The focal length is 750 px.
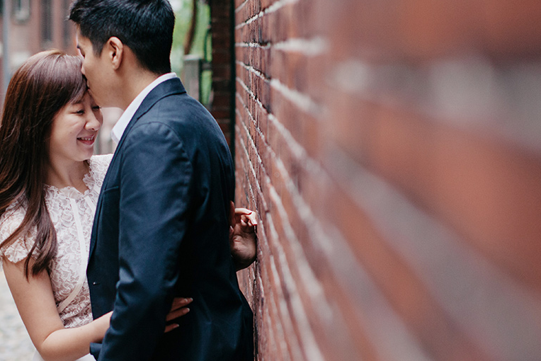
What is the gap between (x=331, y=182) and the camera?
3.29 ft

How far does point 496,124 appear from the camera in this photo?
433mm

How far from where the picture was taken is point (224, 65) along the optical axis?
21.5 feet

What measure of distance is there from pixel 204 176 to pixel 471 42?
1854 millimetres

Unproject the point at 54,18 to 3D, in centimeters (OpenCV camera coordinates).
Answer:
(-750, -564, 2564)

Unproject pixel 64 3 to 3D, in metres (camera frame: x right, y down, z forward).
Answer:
(-7.70, -6.65, 27.62)

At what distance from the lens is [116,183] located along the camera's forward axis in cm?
230

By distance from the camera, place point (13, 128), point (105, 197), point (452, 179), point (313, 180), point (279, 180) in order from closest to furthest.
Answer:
1. point (452, 179)
2. point (313, 180)
3. point (279, 180)
4. point (105, 197)
5. point (13, 128)

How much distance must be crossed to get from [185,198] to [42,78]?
3.45 ft

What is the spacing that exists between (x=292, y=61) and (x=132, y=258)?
3.04 ft

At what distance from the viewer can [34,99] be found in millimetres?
2877

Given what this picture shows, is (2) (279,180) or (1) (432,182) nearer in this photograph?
(1) (432,182)

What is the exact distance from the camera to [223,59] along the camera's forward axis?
6.54 m

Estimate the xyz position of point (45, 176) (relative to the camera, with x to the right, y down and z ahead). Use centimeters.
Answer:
(-92, -2, 300)

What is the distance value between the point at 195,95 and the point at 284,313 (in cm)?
542

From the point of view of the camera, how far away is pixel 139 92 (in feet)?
8.55

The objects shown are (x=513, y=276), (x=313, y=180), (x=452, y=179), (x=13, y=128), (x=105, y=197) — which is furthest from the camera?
(x=13, y=128)

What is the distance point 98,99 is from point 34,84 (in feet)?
0.98

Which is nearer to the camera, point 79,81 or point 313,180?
point 313,180

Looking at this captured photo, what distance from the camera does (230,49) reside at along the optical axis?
6.36 metres

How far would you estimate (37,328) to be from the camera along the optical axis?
270 cm

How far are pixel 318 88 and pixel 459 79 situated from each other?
2.07 feet

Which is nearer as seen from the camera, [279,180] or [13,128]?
[279,180]
